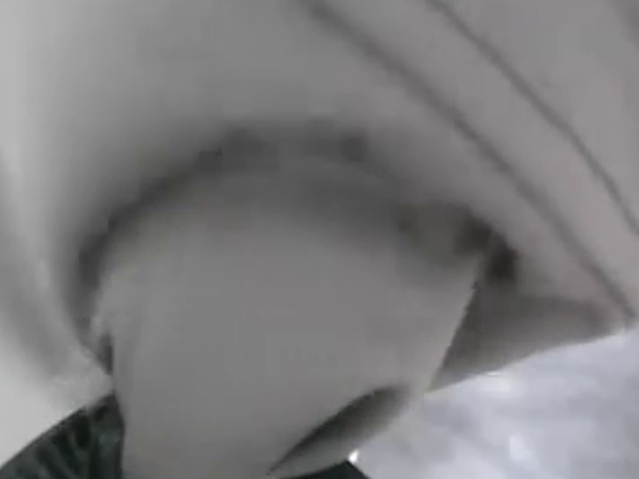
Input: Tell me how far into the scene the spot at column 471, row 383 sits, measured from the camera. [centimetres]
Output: It's 16.3 cm away.
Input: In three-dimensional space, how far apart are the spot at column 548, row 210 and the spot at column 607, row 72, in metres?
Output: Best guess: 0.022 m.
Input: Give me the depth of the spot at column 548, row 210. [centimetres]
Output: Roughly 13.5 cm.
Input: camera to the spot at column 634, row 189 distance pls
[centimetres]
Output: That's 13.7 cm.
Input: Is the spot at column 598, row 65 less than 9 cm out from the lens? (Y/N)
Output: N
